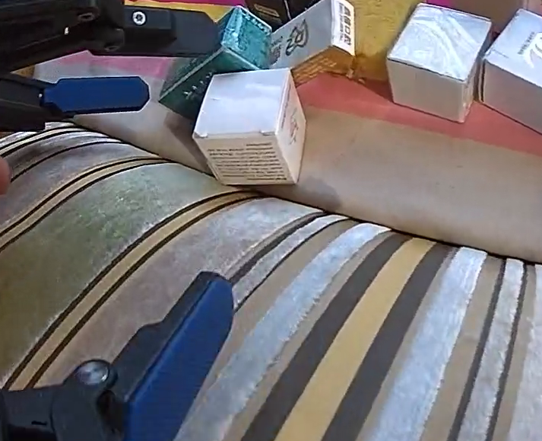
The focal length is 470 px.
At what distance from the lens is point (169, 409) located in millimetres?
90

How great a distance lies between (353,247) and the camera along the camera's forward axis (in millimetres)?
176

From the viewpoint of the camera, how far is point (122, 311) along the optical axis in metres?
0.153

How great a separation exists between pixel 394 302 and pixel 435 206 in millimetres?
73

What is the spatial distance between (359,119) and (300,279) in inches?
4.25

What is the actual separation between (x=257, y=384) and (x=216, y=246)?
6.4cm

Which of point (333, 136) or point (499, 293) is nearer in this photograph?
point (499, 293)

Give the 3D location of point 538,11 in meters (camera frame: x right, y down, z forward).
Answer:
(0.143, -0.114, 0.208)

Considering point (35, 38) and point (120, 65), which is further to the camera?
point (120, 65)

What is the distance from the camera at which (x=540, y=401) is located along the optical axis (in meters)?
0.109

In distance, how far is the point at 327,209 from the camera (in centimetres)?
22.3

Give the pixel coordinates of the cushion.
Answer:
(372, 357)

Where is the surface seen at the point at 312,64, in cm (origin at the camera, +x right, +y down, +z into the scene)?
(1.7, -7.1, 20.6)

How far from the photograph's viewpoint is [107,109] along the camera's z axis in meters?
0.239

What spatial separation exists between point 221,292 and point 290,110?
0.114m

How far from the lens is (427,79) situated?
19.7 centimetres

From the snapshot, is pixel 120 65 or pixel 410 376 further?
pixel 120 65

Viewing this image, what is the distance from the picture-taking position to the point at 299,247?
176mm
